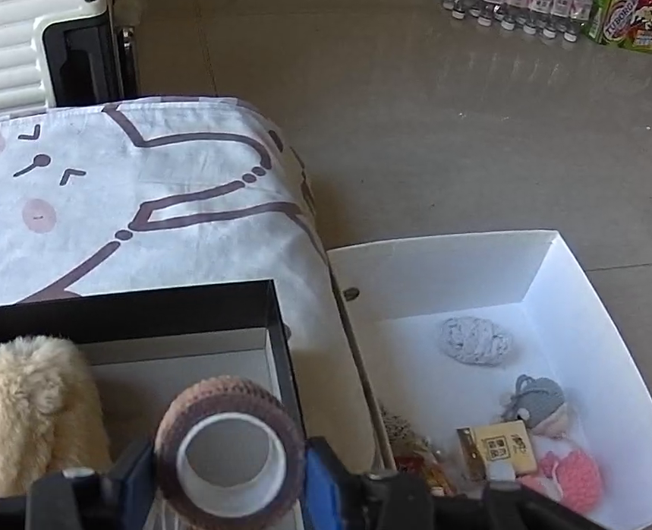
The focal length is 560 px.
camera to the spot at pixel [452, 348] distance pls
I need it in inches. The spot at pixel [452, 348] sits about 22.3 in away.
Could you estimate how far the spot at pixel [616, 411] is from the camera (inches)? Estimated at 18.8 in.
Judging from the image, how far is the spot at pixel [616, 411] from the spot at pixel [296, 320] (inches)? The distance is about 12.9 in.
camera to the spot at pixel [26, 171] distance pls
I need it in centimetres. Somewhere near 46.7 cm.
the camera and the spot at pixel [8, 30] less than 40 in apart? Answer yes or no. Yes
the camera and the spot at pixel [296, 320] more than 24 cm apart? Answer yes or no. Yes
